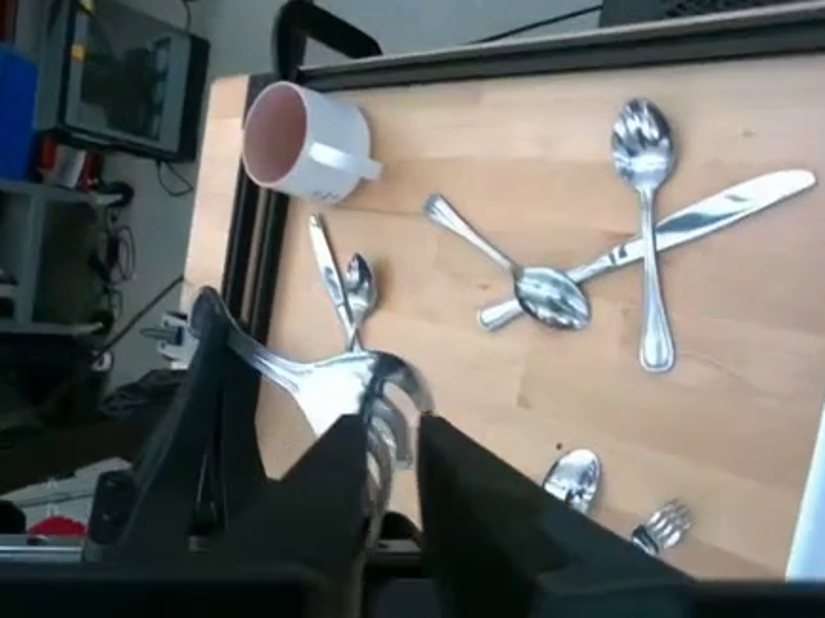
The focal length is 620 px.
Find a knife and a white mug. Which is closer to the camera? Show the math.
Knife: pixel (761, 192), depth ≈ 36.8 cm
White mug: pixel (306, 146), depth ≈ 52.8 cm
Depths: 36.8 < 52.8
Answer: knife
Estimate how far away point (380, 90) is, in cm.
59.1
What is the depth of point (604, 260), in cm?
43.3
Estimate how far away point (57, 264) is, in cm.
331.2
